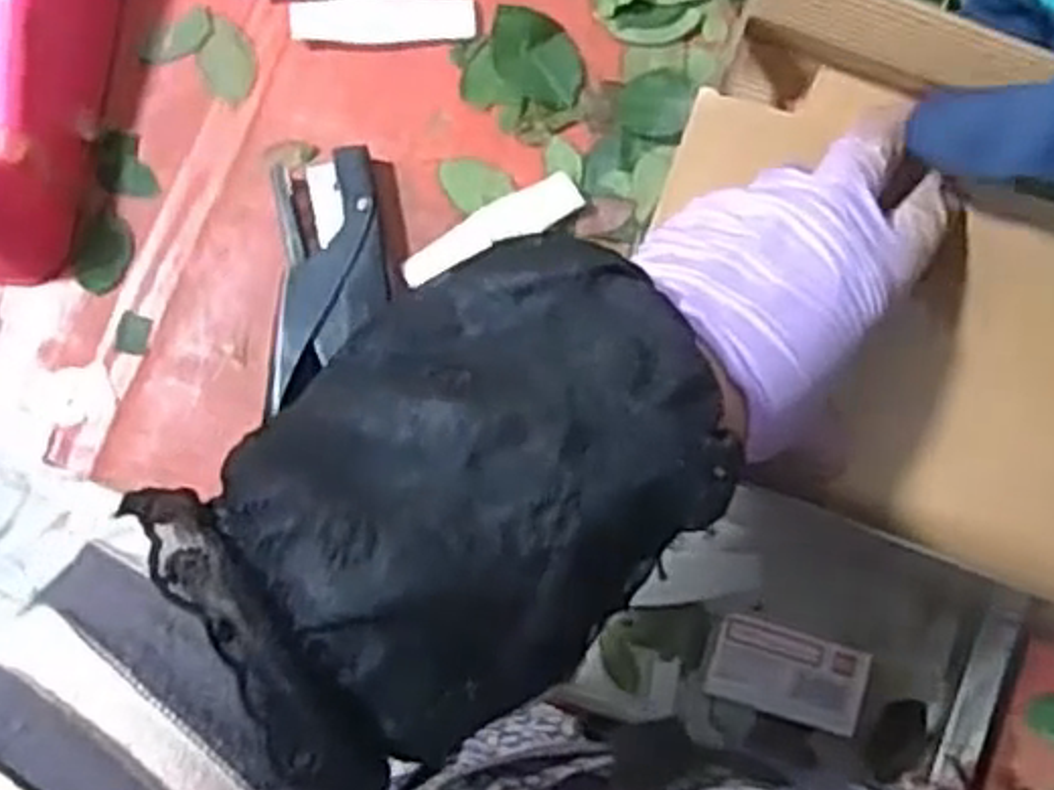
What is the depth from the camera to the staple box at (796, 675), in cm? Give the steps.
Edges: (709, 648), (865, 700)
Real span parallel to the image plane ≈ 7.3 cm
Apparent span = √((865 - 709)² + (700 - 648)²) = 164 px
Focal length ≈ 1240 px
Distance from the camera = focal length · real span / apparent span = 1240 · 7.3 / 164 = 55.2 cm
